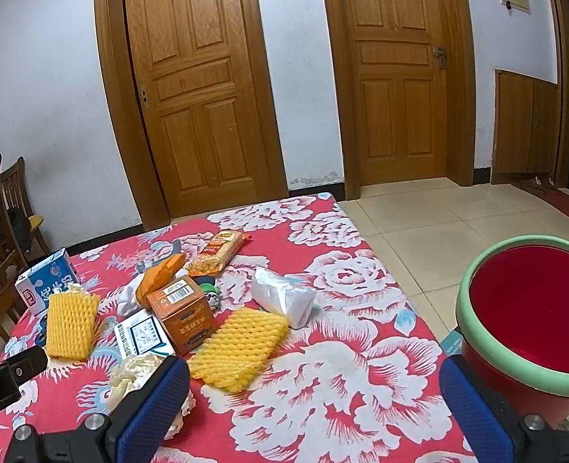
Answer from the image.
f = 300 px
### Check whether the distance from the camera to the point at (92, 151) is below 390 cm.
yes

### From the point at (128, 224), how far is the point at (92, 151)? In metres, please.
0.57

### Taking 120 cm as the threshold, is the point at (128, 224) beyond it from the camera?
yes

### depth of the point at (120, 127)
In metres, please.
1.60

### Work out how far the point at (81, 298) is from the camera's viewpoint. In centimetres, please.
29

